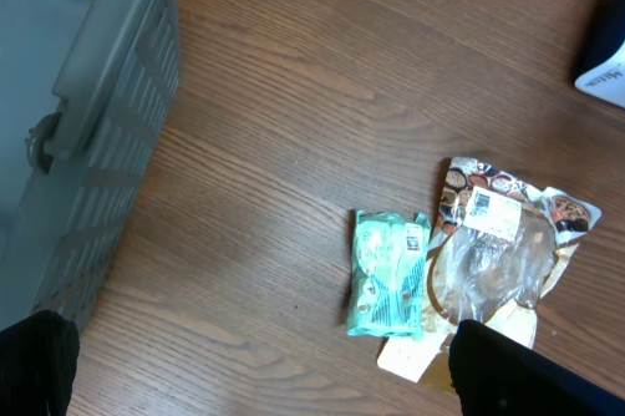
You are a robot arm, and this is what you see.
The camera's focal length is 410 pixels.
the teal packet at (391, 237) lateral offset from jaws (inches; count left as positive) = -5.0
tool tip to the grey basket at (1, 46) (inches) = 16.3
jaw tips to the teal packet forward along the gripper's axis (inches) = 10.3
